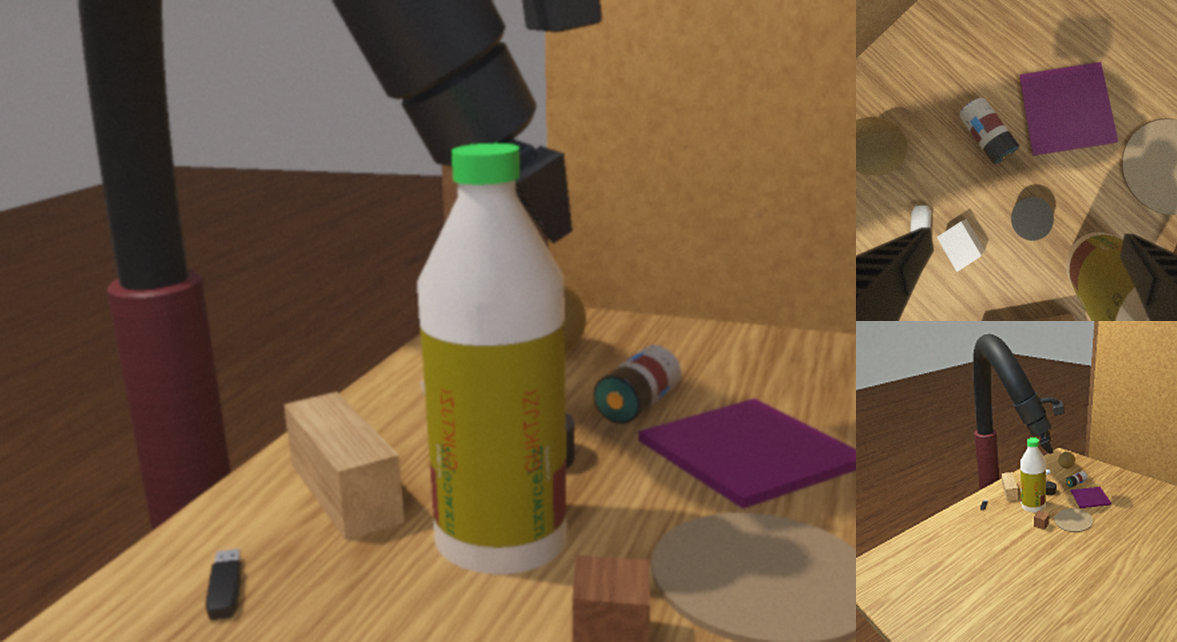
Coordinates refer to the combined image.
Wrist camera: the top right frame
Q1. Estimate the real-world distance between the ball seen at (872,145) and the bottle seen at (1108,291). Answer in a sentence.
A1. Between the ball seen at (872,145) and the bottle seen at (1108,291), the distance is 21.0cm.

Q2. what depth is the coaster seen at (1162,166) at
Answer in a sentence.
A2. The depth of the coaster seen at (1162,166) is 23.9cm.

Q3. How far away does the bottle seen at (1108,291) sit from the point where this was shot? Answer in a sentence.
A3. From the lens, the bottle seen at (1108,291) is about 13.0cm away.

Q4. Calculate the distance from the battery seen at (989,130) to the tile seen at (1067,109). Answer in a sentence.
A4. The vector from the battery seen at (989,130) to the tile seen at (1067,109) has a length of 9.1cm.

